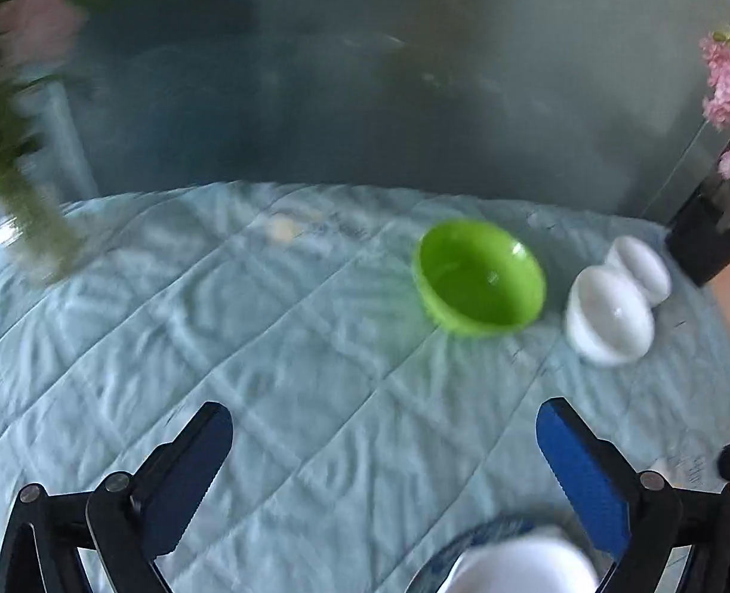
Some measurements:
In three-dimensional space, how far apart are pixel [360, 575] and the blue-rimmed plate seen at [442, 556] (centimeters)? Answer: 6.1 cm
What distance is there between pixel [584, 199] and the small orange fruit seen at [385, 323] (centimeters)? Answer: small orange fruit not visible
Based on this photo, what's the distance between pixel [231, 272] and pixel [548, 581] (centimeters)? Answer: 38.3 cm
